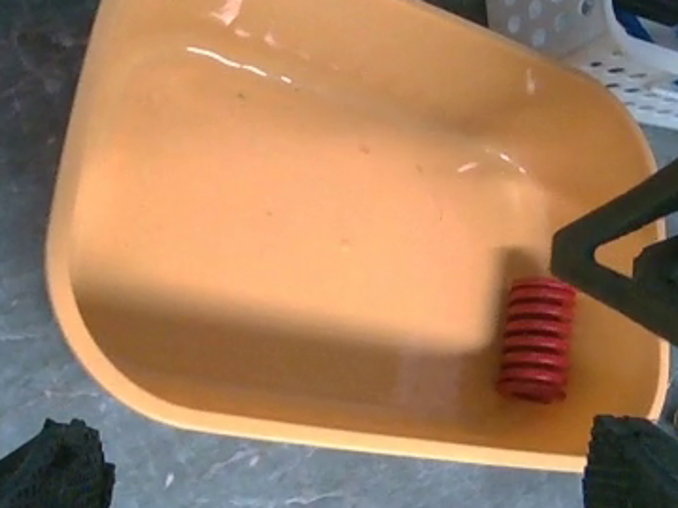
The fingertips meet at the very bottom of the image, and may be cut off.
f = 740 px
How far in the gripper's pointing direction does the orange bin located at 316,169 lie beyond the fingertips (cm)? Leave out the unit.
22.8
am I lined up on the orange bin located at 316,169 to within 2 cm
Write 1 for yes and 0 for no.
0
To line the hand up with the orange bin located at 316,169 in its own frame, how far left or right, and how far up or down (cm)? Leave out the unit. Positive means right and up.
-1.8, -4.1
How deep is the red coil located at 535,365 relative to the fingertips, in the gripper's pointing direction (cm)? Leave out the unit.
19.8
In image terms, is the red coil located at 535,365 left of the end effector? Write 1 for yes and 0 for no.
0
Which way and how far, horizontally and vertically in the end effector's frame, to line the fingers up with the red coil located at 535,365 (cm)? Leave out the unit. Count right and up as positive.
7.8, -12.2
